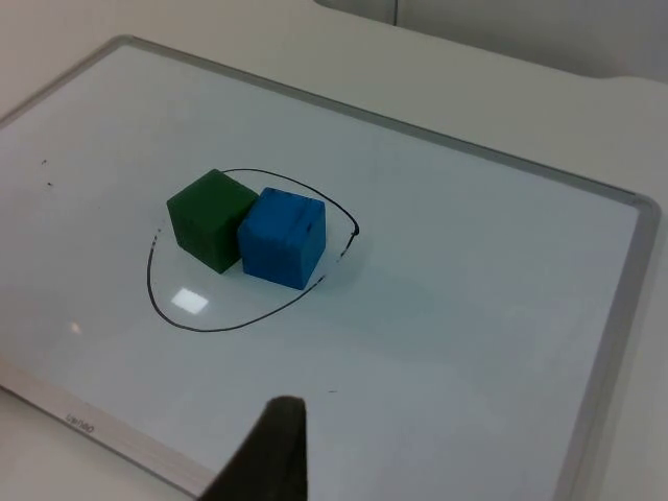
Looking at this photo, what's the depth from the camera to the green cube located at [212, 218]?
Around 0.454 meters
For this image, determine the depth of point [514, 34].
Around 0.727 meters
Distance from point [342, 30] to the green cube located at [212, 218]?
Around 0.367 meters
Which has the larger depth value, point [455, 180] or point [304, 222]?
Point [455, 180]
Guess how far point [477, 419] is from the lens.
Around 0.406 meters
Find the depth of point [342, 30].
Around 0.721 meters
